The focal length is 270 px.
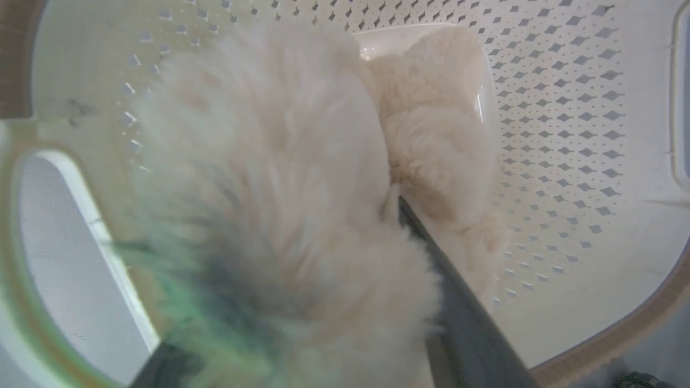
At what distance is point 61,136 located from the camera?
0.09 meters

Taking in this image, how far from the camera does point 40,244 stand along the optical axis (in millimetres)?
231

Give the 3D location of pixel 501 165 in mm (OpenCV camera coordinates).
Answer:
(160, -22, 252)

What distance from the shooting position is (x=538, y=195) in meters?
0.22

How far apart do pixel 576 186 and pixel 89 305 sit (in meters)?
0.44

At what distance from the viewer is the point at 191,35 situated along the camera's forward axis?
13.3 cm

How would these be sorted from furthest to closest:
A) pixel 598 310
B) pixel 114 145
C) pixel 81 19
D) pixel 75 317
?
1. pixel 75 317
2. pixel 598 310
3. pixel 114 145
4. pixel 81 19

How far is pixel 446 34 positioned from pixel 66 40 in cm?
22.8

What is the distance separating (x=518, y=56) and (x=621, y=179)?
0.12m

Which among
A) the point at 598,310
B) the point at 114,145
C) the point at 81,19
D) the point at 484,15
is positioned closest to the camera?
the point at 81,19

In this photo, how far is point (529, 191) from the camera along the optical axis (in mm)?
227

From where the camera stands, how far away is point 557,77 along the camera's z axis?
0.607ft

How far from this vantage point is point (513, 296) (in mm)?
173

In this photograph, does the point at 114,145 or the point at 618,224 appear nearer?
the point at 114,145

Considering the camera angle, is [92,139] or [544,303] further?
[544,303]

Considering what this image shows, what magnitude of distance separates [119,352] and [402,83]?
35.7 cm

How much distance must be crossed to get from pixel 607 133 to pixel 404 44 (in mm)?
158

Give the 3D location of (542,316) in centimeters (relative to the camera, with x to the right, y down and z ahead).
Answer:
(12.5, 7.9, 15.4)

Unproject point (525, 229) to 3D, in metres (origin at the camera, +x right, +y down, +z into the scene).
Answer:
(0.159, 0.036, 0.217)

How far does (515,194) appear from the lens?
0.24m

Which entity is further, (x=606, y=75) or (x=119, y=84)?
(x=606, y=75)

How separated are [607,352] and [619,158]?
4.69 inches

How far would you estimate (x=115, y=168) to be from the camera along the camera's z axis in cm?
10.6
